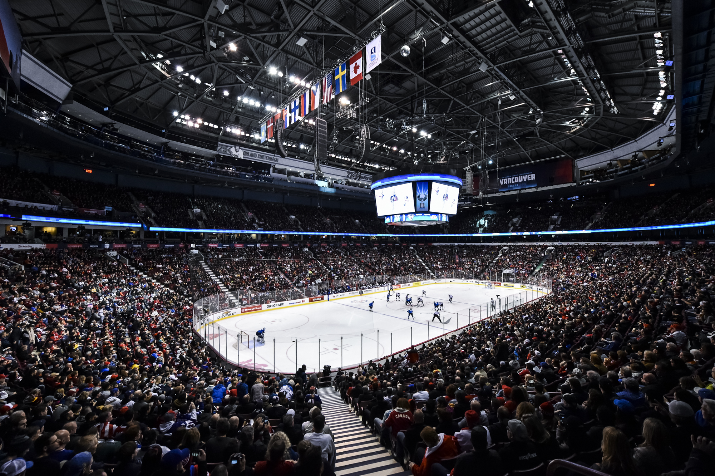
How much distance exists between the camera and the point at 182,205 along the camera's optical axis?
127 ft

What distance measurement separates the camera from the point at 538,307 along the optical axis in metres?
19.2

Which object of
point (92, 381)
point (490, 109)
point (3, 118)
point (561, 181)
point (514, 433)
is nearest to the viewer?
point (514, 433)

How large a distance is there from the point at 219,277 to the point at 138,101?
56.5ft

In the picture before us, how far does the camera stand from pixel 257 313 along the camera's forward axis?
2609 cm

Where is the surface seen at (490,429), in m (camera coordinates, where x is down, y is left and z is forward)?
(2.39, -1.65, 3.87)

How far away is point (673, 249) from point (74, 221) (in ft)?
185

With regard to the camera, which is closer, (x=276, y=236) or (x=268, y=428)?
(x=268, y=428)

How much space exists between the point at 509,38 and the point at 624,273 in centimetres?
2325

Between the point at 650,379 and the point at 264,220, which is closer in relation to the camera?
the point at 650,379

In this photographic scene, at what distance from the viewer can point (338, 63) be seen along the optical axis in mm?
14352

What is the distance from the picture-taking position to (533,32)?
663 inches

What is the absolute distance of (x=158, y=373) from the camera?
9.91 metres

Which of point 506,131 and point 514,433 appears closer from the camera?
point 514,433

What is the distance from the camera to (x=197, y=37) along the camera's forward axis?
795 inches

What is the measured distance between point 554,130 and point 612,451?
123ft

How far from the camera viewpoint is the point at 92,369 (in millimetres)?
8742

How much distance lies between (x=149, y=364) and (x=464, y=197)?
174 ft

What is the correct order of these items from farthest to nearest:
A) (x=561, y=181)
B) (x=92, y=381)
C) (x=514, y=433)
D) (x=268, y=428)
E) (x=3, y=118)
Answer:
1. (x=561, y=181)
2. (x=3, y=118)
3. (x=92, y=381)
4. (x=268, y=428)
5. (x=514, y=433)

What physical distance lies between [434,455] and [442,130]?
35.4 m

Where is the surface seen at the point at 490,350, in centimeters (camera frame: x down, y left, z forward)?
(388, -460, 1076)

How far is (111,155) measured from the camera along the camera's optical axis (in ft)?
91.9

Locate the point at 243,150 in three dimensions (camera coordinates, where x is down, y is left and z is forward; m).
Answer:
(-9.99, 13.00, 35.59)
